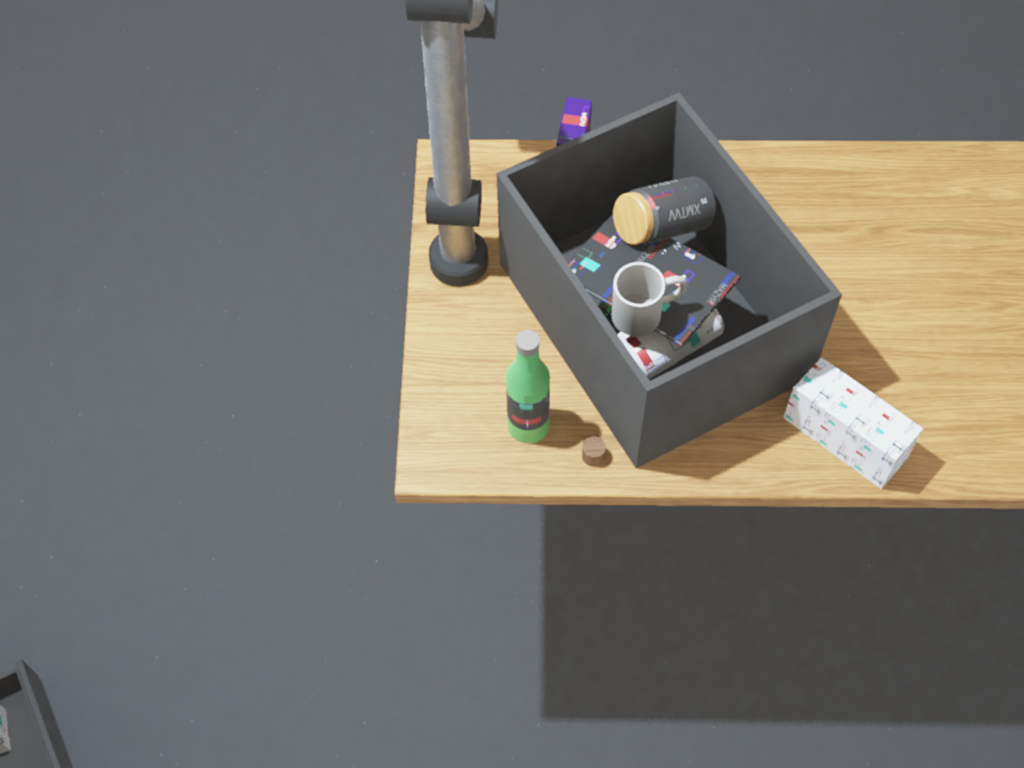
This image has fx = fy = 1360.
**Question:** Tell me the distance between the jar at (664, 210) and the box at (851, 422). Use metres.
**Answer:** 0.39

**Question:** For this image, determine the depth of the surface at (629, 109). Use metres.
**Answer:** 3.32

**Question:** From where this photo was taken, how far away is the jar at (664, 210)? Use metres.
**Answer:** 1.89

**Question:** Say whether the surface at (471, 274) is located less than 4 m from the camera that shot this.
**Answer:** yes

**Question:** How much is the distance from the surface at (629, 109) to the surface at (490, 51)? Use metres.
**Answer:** 0.39

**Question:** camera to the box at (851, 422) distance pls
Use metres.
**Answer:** 1.83

